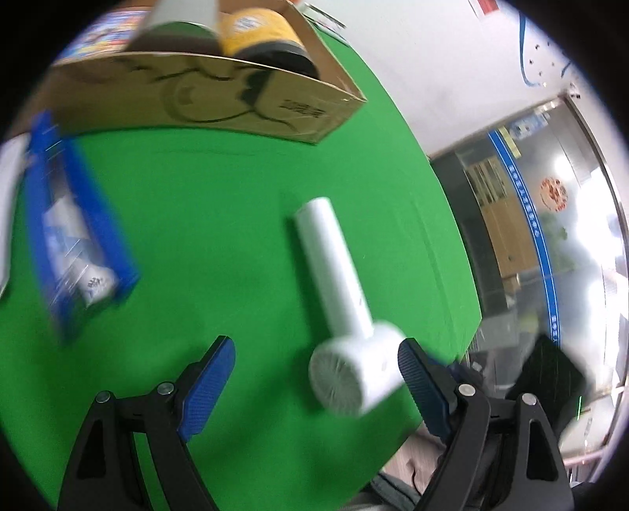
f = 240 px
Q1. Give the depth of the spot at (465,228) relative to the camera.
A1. 195.6 cm

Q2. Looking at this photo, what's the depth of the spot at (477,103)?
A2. 116.7 cm

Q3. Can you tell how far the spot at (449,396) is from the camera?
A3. 6.4 cm

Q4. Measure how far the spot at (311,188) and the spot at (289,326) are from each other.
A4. 11.6 cm

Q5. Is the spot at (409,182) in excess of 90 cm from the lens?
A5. Nope

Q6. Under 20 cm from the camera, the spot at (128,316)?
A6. Yep

